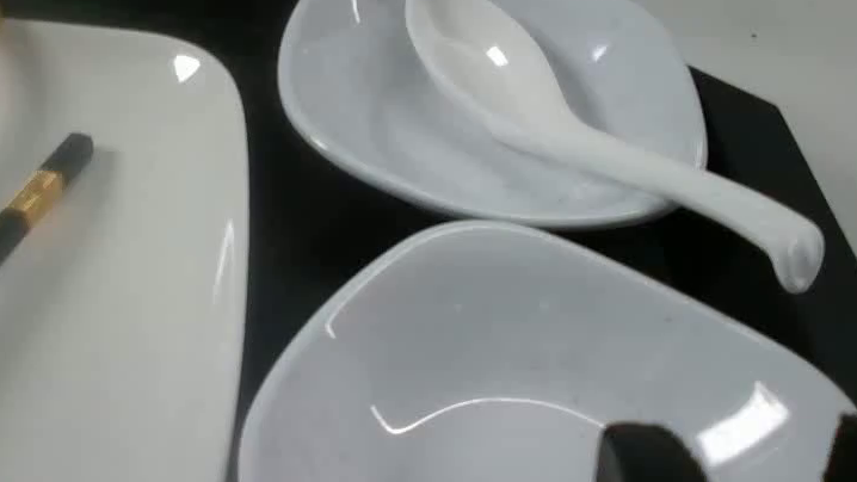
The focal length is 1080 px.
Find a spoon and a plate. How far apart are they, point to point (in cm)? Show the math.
Spoon: at (479, 51), depth ≈ 35.6 cm
Plate: at (495, 344), depth ≈ 27.8 cm
Gap in the image plane ≈ 8.7 cm
Depth gap = 35.6 - 27.8 = 7.8 cm
Distance = sqrt(gap in the image plane^2 + depth gap^2) = sqrt(8.7^2 + 7.8^2) = 11.7 cm
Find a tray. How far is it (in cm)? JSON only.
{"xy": [325, 224], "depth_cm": 31.2}
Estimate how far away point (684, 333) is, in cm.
26.6
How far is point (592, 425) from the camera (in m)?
0.274
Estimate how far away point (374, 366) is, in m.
0.267
